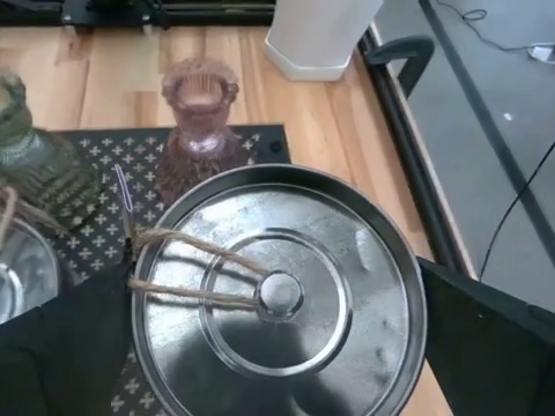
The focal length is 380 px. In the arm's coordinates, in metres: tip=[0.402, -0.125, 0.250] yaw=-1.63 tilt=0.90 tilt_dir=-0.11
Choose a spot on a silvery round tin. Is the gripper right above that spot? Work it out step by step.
Silvery round tin: pixel (316, 354)
Where the gripper would land: (272, 274)
Error right in the picture ≈ 0.011 m
Error up in the picture ≈ -0.021 m
Picture right, in the arm's axes = (cos(yaw), sin(yaw)) = (cos(-1.63), sin(-1.63)) = (-0.059, -0.998)
Picture up, in the arm's axes = (-sin(yaw), cos(yaw)) = (0.998, -0.059)
Move = error right × picture right + error up × picture up = 0.011 × (-0.059, -0.998) + (-0.021) × (0.998, -0.059) = (-0.022, -0.010) m
Target = tip + move = (0.402, -0.125) + (-0.022, -0.010) = (0.380, -0.135) m
Length of the move = √((-0.022)² + (-0.010)²) = 0.024 m
Lined up (within 0.02 m)? 0.024 ≥ 0.02, so no
